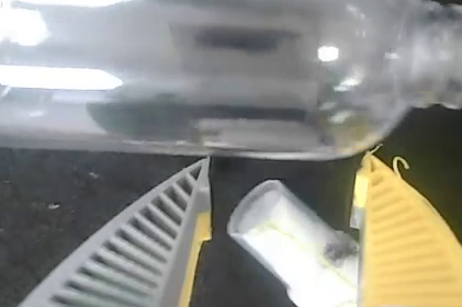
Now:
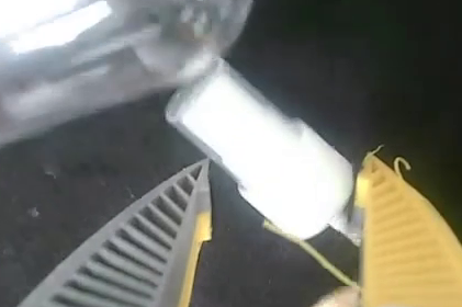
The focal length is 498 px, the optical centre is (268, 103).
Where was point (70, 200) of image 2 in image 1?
[81, 202]
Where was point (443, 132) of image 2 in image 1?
hidden
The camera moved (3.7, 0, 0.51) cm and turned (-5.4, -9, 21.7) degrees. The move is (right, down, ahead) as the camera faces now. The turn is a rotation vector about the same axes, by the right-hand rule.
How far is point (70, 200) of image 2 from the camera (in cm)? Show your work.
In image 1: (81, 202)
Lens distortion: small
With the camera's turn undone = (81, 202) rotated by (5.4, 9, -21.7) degrees = (205, 196)
Shift in x = 205 - 70 = 135 px
Pixels from centre = 205 - 268 = -63 px
Depth = (focal length × move right - pixels from centre × move ahead) / shift = (498 × 3.7 - (-63) × 0.51) / 135 = (1842.6 - (-32.13)) / 135 = 1874.73 / 135 = 13.9 cm
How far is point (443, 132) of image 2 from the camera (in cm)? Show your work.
In image 1: hidden, so can't triangulate
Depth ≈ 13.1 cm
